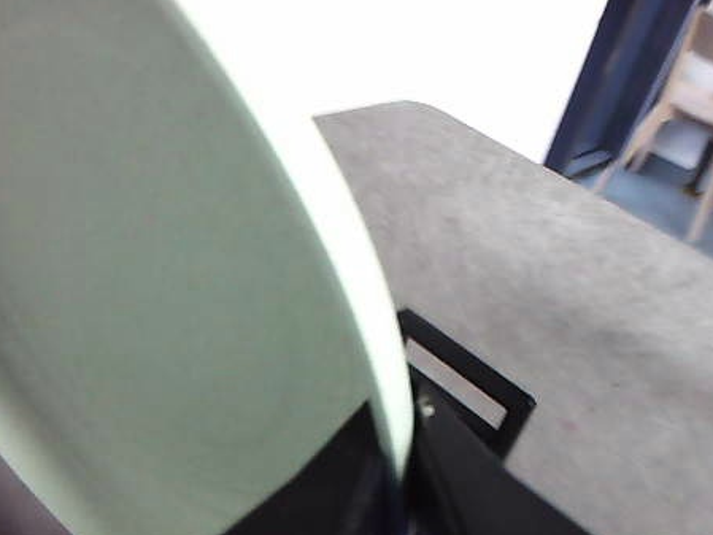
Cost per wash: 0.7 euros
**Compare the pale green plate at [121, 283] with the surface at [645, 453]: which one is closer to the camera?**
The pale green plate at [121, 283] is closest.

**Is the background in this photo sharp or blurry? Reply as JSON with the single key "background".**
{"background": "blurry"}

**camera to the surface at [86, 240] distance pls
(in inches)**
The surface at [86, 240] sits about 6.8 inches away.

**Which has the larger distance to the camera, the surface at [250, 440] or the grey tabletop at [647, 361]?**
The grey tabletop at [647, 361], it's more distant.

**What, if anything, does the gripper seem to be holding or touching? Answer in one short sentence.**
It seems to be holding a pale green plate by its rim.

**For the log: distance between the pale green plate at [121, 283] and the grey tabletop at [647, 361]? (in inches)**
Best guess: 24.3 inches.

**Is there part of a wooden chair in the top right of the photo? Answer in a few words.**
Yes, it seems so.

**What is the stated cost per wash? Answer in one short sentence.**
The cost per wash is 0.7 euros.

